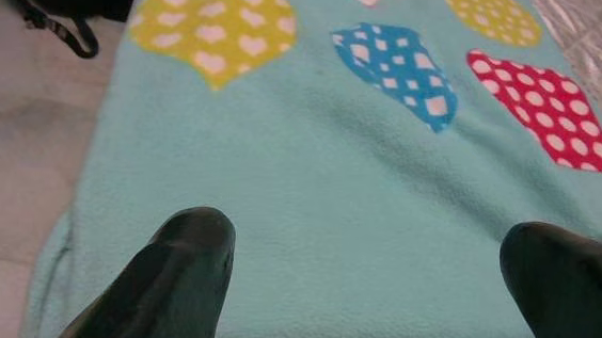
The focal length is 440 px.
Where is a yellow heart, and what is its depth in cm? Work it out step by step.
Pixel: (226, 33)
Opposite edges: (137, 43), (295, 30)
Apparent size = √((295 − 137)² + (43 − 30)²) = 159 px
Actual size ≈ 12.1 cm
Depth = focal length × actual size / apparent size = 440 × 12.1 / 159 = 33.5 cm
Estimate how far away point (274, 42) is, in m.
0.34
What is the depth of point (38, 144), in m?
0.74
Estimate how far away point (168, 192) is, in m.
0.24
